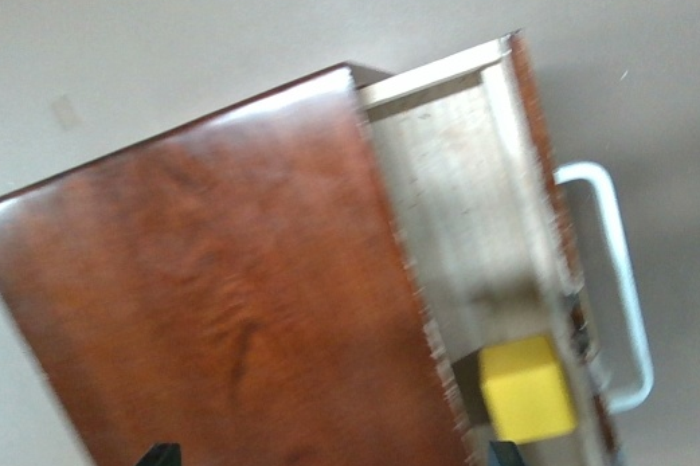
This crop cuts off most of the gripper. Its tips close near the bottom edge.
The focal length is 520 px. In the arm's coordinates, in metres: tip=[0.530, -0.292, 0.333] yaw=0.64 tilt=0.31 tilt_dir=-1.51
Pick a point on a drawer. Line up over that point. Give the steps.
Drawer: at (466, 191)
Going straight down, the gripper lands at: (388, 300)
Error right in the picture ≈ 0.041 m
Error up in the picture ≈ 0.045 m
Picture right, in the arm's axes = (cos(yaw), sin(yaw)) = (cos(0.64), sin(0.64)) = (0.802, 0.597)
Picture up, in the arm's axes = (-sin(yaw), cos(yaw)) = (-0.597, 0.802)
Move = error right × picture right + error up × picture up = 0.041 × (0.802, 0.597) + 0.045 × (-0.597, 0.802) = (0.006, 0.061) m
Target = tip + move = (0.530, -0.292) + (0.006, 0.061) = (0.536, -0.231) m
Distance to move = √(0.006² + 0.061²) = 0.061 m
Lined up before the move (within 0.02 m)? 0.061 ≥ 0.02, so no
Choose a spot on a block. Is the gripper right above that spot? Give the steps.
Block: at (526, 388)
Going straight down, the gripper lands at: (388, 300)
Error right in the picture ≈ 0.081 m
Error up in the picture ≈ -0.068 m
Picture right, in the arm's axes = (cos(yaw), sin(yaw)) = (cos(0.64), sin(0.64)) = (0.802, 0.597)
Picture up, in the arm's axes = (-sin(yaw), cos(yaw)) = (-0.597, 0.802)
Move = error right × picture right + error up × picture up = 0.081 × (0.802, 0.597) + (-0.068) × (-0.597, 0.802) = (0.106, -0.006) m
Target = tip + move = (0.530, -0.292) + (0.106, -0.006) = (0.636, -0.298) m
Distance to move = √(0.106² + (-0.006)²) = 0.106 m
Lined up (within 0.02 m)? 0.106 ≥ 0.02, so no
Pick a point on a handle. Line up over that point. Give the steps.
Handle: at (629, 294)
Going straight down, the gripper lands at: (388, 300)
Error right in the picture ≈ 0.192 m
Error up in the picture ≈ -0.075 m
Picture right, in the arm's axes = (cos(yaw), sin(yaw)) = (cos(0.64), sin(0.64)) = (0.802, 0.597)
Picture up, in the arm's axes = (-sin(yaw), cos(yaw)) = (-0.597, 0.802)
Move = error right × picture right + error up × picture up = 0.192 × (0.802, 0.597) + (-0.075) × (-0.597, 0.802) = (0.199, 0.054) m
Target = tip + move = (0.530, -0.292) + (0.199, 0.054) = (0.729, -0.238) m
Distance to move = √(0.199² + 0.054²) = 0.206 m
Lined up before the move (within 0.02 m)? 0.206 ≥ 0.02, so no
